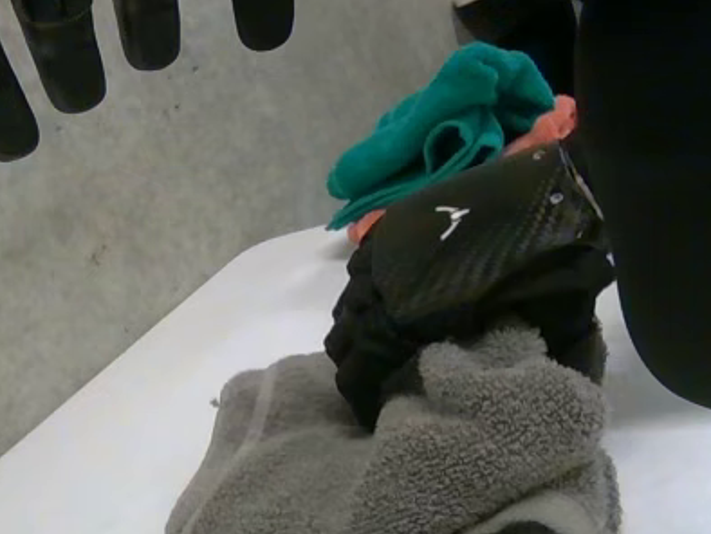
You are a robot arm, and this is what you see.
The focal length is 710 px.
[INFO] more distant: the spot at pixel (x=614, y=365) or the spot at pixel (x=42, y=372): spot at pixel (x=42, y=372)
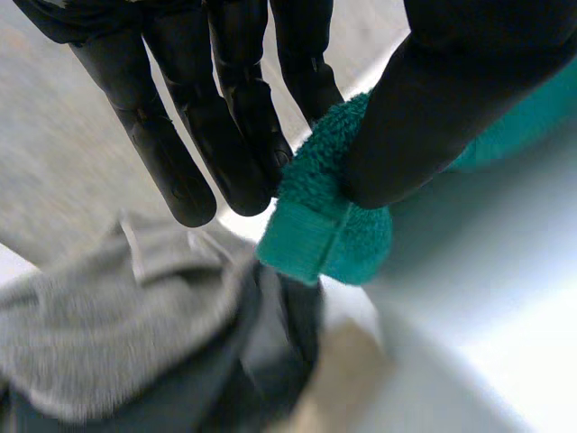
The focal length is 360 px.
[INFO] more distant: the spot at pixel (x=44, y=232) or the spot at pixel (x=64, y=280): spot at pixel (x=44, y=232)
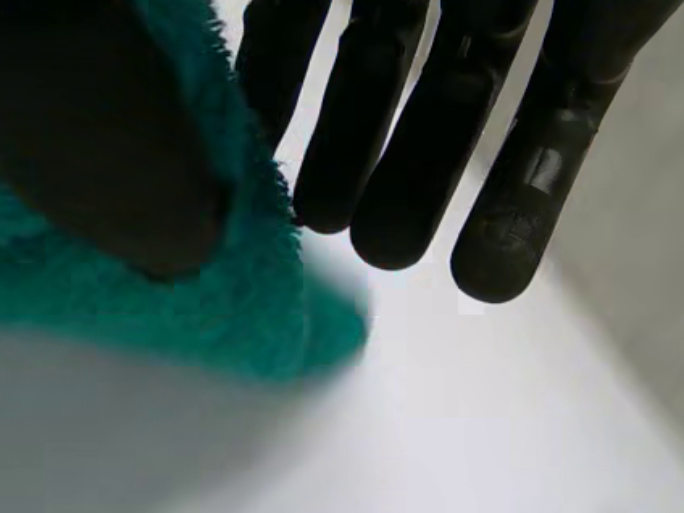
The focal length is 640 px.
[INFO] more distant: the spot at pixel (x=284, y=421) or the spot at pixel (x=683, y=244): spot at pixel (x=683, y=244)
